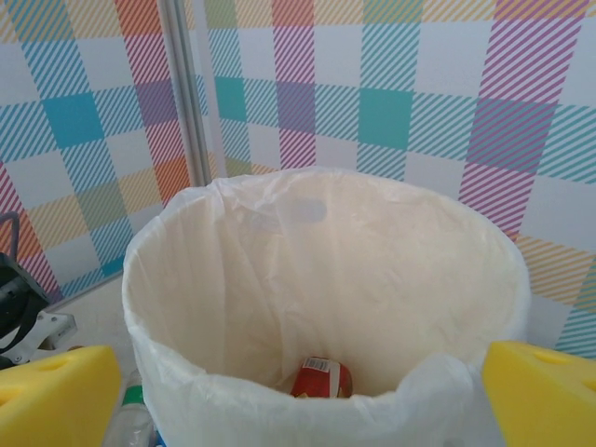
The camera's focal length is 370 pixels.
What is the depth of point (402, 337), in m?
0.39
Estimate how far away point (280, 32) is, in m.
0.62
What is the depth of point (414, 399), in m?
0.15
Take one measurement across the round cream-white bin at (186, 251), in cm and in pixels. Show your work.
True size: about 22.2 cm
Edges: (123, 306), (528, 306)
Size in the image = 528 - 123 = 405 px
